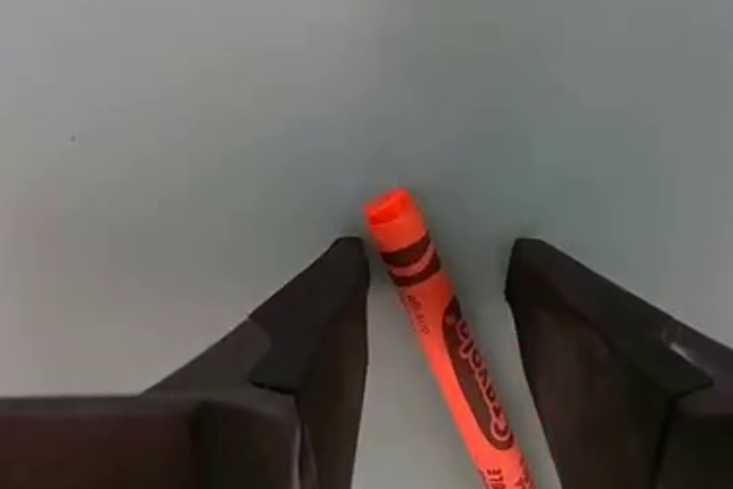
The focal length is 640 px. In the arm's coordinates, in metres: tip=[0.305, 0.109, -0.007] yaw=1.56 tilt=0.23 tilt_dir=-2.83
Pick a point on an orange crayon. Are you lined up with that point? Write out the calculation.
Orange crayon: at (397, 223)
Spot straight below the gripper: (441, 270)
Gap right in the picture ≈ -0.006 m
Gap up in the picture ≈ 0.013 m
Picture right, in the arm's axes = (cos(yaw), sin(yaw)) = (cos(1.56), sin(1.56)) = (0.011, 1.000)
Picture up, in the arm's axes = (-sin(yaw), cos(yaw)) = (-1.000, 0.011)
Move = gap right · picture right + gap up · picture up = -0.006 · (0.011, 1.000) + 0.013 · (-1.000, 0.011) = (-0.013, -0.006) m
New position = tip + move = (0.305, 0.109) + (-0.013, -0.006) = (0.292, 0.103) m
Distance to move = √((-0.013)² + (-0.006)²) = 0.014 m
Lined up (within 0.02 m)? 0.014 < 0.02, so yes
